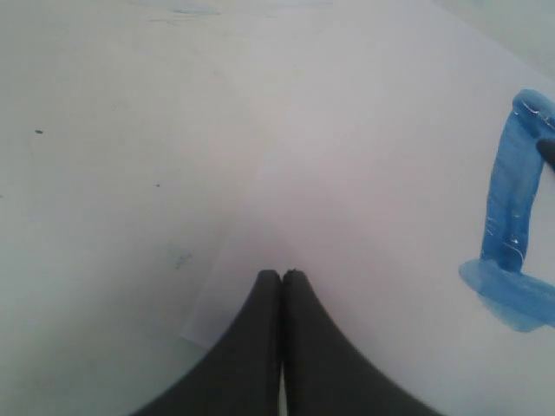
Input: Give the depth of the point at (x=304, y=31) relative to the camera. No need to be exact.
Output: about 0.19 m
Input: Give the depth of the point at (x=192, y=211) relative to the camera. No need to be exact.
Output: about 0.14 m
Input: Give the depth of the point at (x=139, y=249) relative to the camera. No need to be exact.
Output: about 0.13 m
